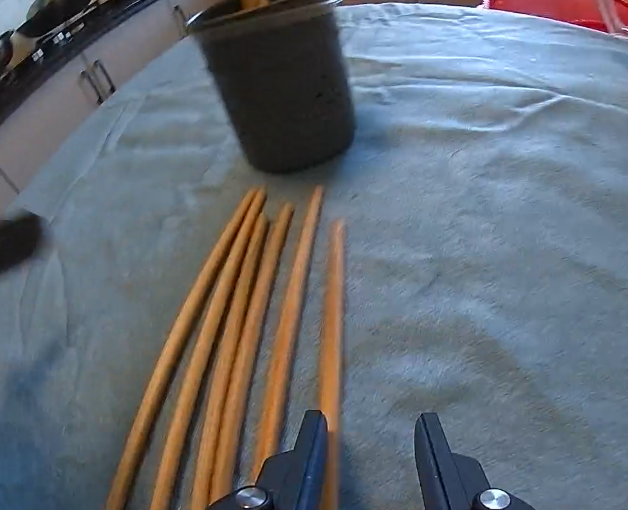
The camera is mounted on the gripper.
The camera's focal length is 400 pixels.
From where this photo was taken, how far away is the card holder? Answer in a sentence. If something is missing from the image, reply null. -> null
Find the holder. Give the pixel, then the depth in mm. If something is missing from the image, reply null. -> (281, 83), 187 millimetres
